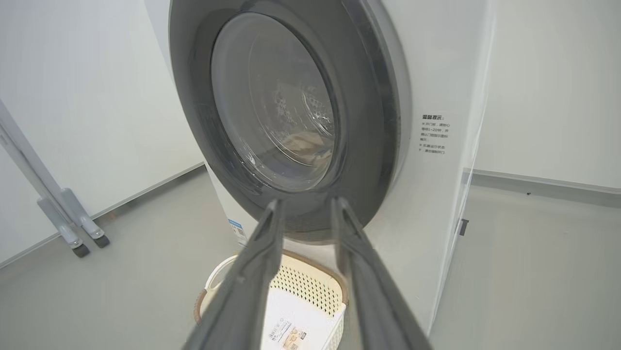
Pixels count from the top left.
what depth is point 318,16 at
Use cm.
It's 24.5 centimetres away.

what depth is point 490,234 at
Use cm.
It's 68.0 centimetres away.

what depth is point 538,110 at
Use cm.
It's 66.5 centimetres away.

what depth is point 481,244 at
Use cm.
It's 65.4 centimetres away.

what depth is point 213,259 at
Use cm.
It's 74.7 centimetres away.

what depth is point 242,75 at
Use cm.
It's 42.7 centimetres away.

